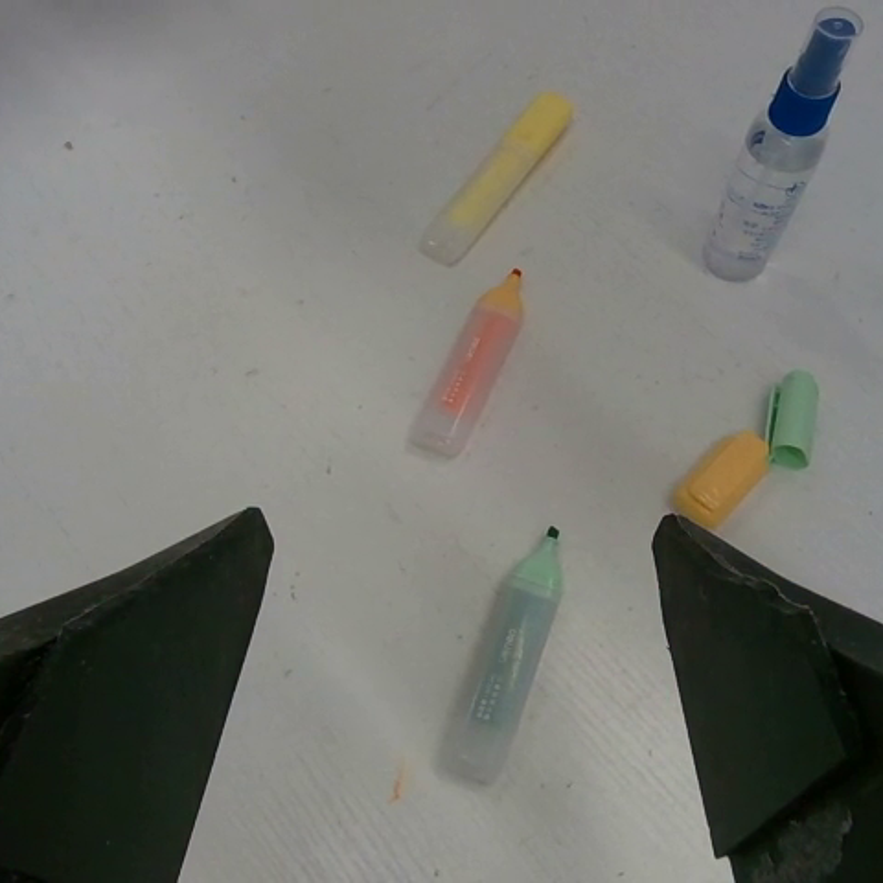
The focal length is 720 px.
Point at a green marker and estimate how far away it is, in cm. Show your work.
Position in the image: (532, 596)
Edge pixels: (473, 777), (553, 528)
Size in pixels = √((553 − 473)² + (777 − 528)²) = 262 px
Physical size ≈ 10.3 cm
Depth = focal length × physical size ÷ size in pixels = 720 × 10.3 ÷ 262 = 28.3 cm
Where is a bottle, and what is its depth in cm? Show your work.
Position in the image: (786, 138)
Edge pixels: (752, 128), (818, 159)
Size in pixels = √((818 − 752)² + (159 − 128)²) = 73 px
Physical size ≈ 3.0 cm
Depth = focal length × physical size ÷ size in pixels = 720 × 3.0 ÷ 73 = 29.6 cm
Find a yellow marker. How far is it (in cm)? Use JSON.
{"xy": [545, 120], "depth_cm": 38.7}
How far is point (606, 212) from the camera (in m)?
0.382
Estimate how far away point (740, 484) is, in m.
0.304
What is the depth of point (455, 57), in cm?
43.0
